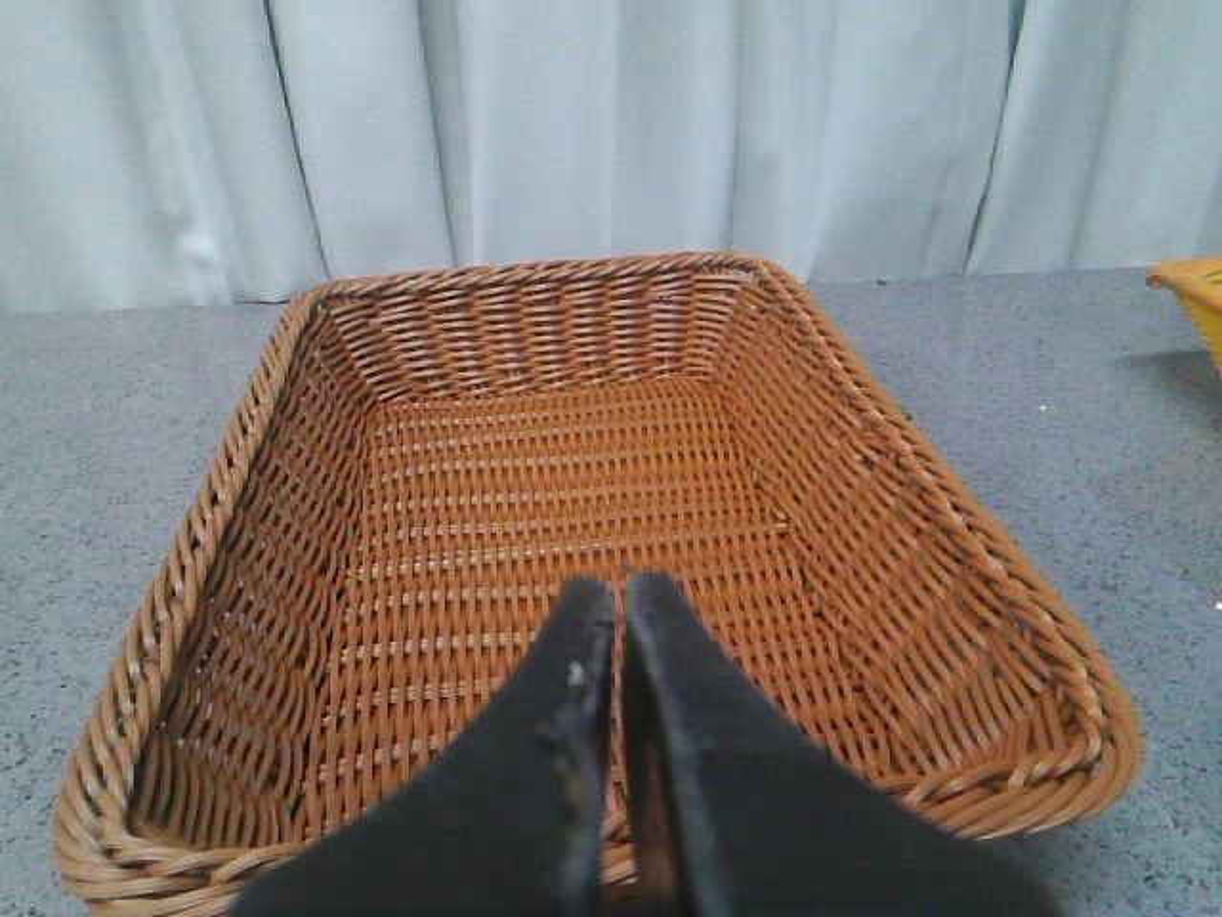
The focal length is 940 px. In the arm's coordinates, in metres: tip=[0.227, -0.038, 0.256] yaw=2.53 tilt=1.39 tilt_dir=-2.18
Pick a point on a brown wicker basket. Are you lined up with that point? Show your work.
Brown wicker basket: at (631, 516)
Where the gripper would land if lowered straight down: below the picture
Gap right in the picture: about 0.014 m
Gap up in the picture: about 0.224 m
Picture right, in the arm's axes = (cos(yaw), sin(yaw)) = (cos(2.53), sin(2.53)) = (-0.819, 0.574)
Picture up, in the arm's axes = (-sin(yaw), cos(yaw)) = (-0.574, -0.819)
Move = gap right * picture right + gap up * picture up = 0.014 * (-0.819, 0.574) + 0.224 * (-0.574, -0.819) = (-0.140, -0.175) m
Target = tip + move = (0.227, -0.038) + (-0.140, -0.175) = (0.087, -0.213) m
Length of the move = sqrt((-0.140)^2 + (-0.175)^2) = 0.224 m
Lined up (within 0.02 m)? 0.224 >= 0.02, so no
